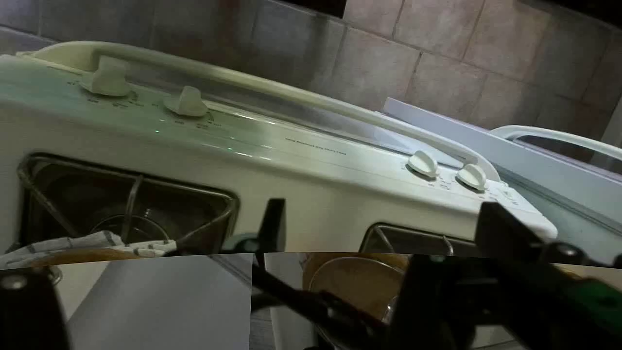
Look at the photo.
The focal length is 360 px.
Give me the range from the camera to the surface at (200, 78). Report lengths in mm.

492 millimeters

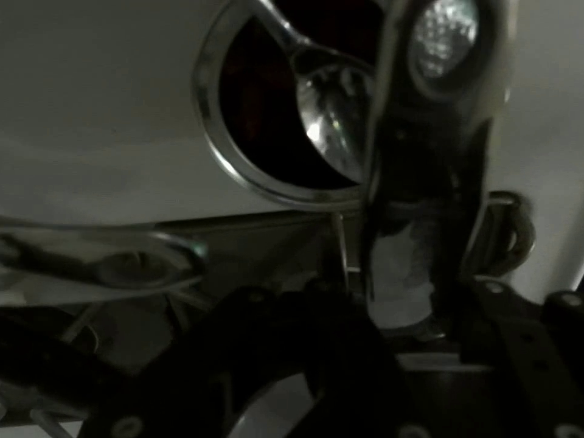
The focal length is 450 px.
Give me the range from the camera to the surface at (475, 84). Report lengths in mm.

92 millimeters

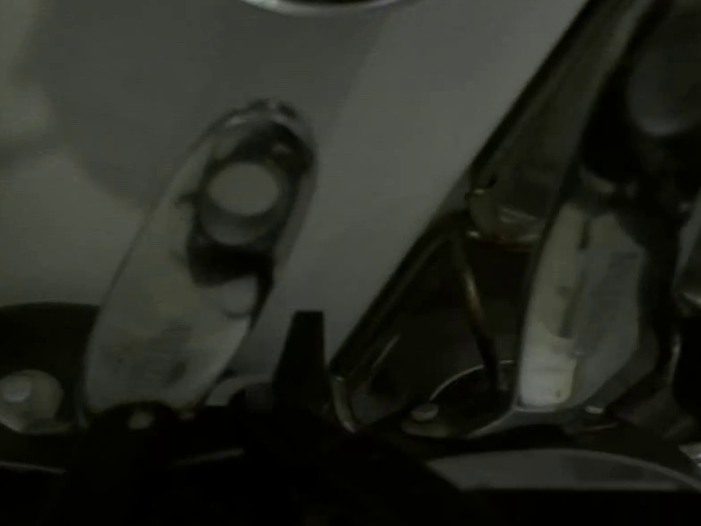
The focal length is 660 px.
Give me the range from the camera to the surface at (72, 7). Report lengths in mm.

204 millimeters

